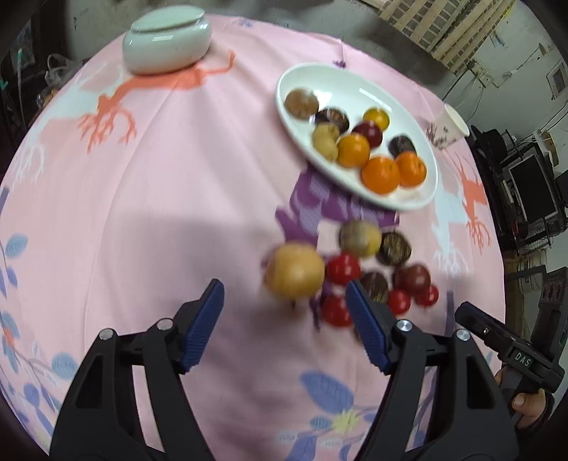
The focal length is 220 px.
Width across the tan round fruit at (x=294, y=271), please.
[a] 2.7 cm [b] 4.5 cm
[b] 4.5 cm
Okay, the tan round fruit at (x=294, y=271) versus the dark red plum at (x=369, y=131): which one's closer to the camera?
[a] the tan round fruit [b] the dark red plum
[a] the tan round fruit
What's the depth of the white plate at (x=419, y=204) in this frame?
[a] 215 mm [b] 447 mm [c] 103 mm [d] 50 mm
[a] 215 mm
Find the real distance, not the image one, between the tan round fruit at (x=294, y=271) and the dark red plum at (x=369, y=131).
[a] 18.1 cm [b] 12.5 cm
[a] 18.1 cm
